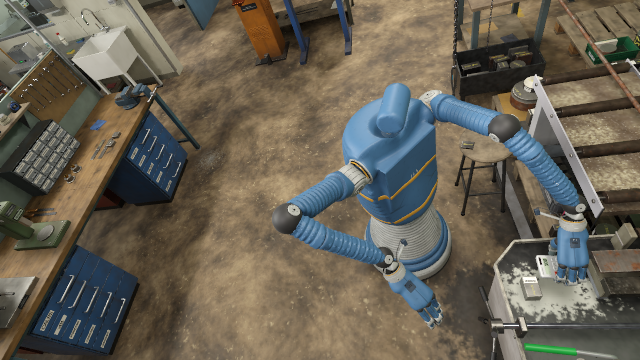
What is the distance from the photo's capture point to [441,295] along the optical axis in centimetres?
222.2

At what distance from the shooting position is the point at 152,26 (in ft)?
15.083

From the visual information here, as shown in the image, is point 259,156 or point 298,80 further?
point 298,80

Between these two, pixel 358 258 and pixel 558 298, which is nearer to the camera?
pixel 358 258

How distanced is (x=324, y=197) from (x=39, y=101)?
2841 millimetres

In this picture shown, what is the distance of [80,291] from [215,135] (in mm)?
2088

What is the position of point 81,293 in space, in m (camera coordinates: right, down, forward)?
(-1.669, 0.794, 2.381)

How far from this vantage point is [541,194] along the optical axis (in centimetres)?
229.1

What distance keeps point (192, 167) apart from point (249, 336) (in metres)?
1.998

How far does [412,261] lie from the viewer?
2149 millimetres

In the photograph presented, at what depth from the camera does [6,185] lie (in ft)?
8.225

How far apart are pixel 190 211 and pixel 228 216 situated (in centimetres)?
45.2

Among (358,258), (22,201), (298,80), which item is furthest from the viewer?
(298,80)

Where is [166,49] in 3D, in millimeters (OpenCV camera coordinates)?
(-2176, -1850, 4824)

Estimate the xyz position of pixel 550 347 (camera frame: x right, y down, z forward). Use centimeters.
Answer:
(84.3, 61.3, 124.5)

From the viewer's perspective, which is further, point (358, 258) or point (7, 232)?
point (7, 232)

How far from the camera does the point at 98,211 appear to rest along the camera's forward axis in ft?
12.120

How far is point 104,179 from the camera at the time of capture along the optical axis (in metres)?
2.564

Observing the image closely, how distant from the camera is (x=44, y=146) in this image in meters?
2.642

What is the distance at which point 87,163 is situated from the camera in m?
2.739

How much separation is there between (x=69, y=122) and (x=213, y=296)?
202.7 centimetres

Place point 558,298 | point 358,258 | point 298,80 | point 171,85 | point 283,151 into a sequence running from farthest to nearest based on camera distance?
point 171,85, point 298,80, point 283,151, point 558,298, point 358,258

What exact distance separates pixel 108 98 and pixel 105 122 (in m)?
0.414
